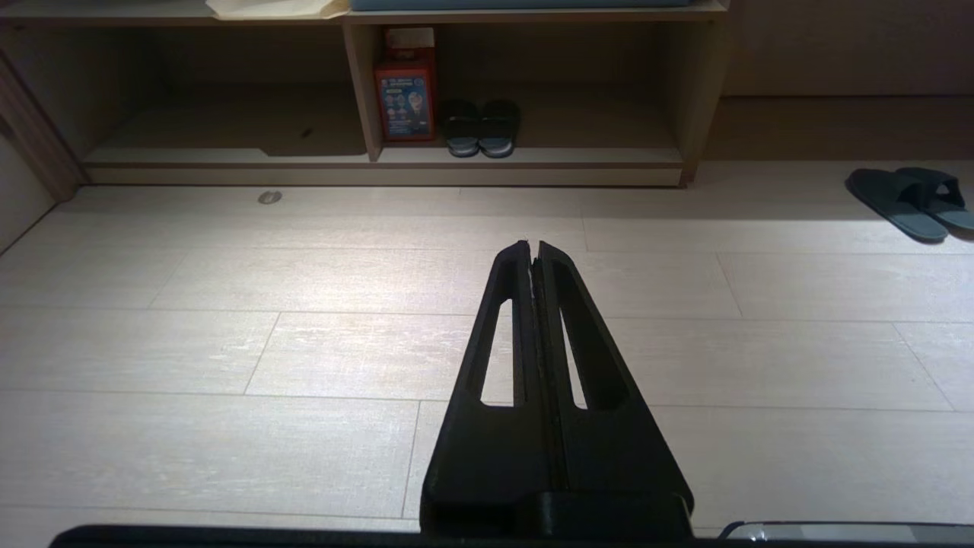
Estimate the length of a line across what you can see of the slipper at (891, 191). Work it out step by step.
Physical size ≈ 24.1 cm
Opposite edges: (861, 169), (946, 231)
Apparent size = √((946 - 861)² + (231 - 169)²) = 105 px
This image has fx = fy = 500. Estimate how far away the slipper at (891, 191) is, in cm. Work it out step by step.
Depth = focal length × physical size / apparent size = 500 × 24.1 / 105 = 114.8 cm
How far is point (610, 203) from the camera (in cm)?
124.8
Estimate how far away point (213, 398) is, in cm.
86.6
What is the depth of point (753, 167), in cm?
134.7
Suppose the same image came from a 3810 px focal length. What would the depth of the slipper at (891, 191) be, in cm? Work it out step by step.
Depth = focal length × physical size / apparent size = 3810 × 24.1 / 105 = 874.5 cm
